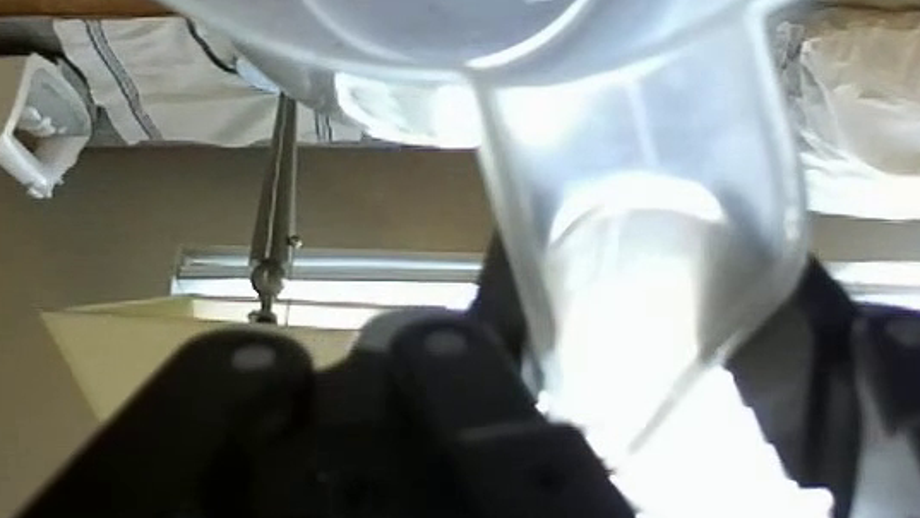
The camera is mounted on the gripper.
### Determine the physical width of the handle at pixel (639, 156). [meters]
0.034 meters

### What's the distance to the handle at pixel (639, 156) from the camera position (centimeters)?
15.1 centimeters

